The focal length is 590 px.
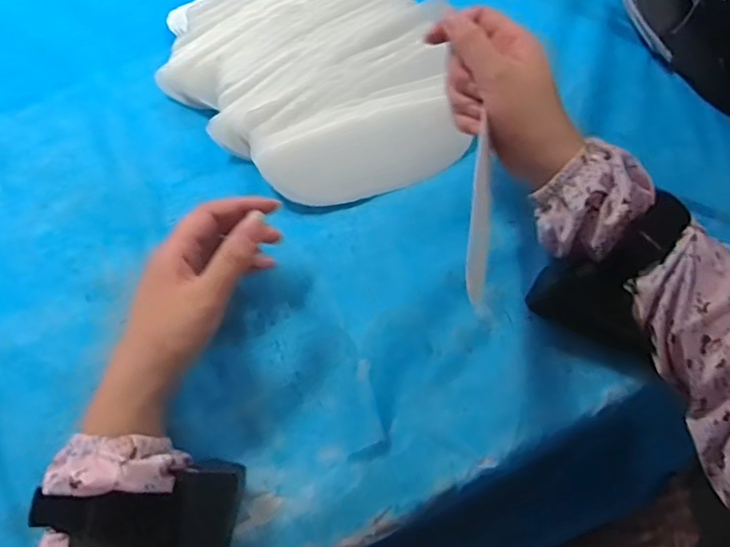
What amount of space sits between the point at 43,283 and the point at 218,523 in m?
0.217

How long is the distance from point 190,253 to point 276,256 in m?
0.082

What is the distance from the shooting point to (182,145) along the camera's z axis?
0.473m

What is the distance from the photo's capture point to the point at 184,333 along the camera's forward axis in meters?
0.332

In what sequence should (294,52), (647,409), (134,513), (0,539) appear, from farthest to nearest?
1. (647,409)
2. (294,52)
3. (0,539)
4. (134,513)

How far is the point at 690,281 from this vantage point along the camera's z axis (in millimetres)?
354

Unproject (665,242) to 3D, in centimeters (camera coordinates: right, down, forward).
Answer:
(18.3, -1.9, 36.0)

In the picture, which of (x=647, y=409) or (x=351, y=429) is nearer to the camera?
(x=351, y=429)

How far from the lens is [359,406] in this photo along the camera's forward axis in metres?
0.386

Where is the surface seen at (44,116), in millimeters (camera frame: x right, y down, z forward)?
(-261, -128, 481)

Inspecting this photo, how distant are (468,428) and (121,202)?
30.3 centimetres

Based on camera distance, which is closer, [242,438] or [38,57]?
[242,438]

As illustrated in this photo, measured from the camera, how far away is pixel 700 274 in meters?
0.354

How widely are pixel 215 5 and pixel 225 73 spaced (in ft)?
0.241

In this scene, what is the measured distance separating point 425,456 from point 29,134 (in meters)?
0.394

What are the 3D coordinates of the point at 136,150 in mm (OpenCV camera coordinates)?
(-181, -97, 468)

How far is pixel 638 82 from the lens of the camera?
0.497 m

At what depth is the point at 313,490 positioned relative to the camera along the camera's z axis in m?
0.366

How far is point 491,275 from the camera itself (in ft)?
1.410

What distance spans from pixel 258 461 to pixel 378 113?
0.268m

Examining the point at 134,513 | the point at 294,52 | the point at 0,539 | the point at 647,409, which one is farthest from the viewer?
the point at 647,409

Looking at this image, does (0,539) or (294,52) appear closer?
(0,539)

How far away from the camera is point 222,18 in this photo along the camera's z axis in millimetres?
485
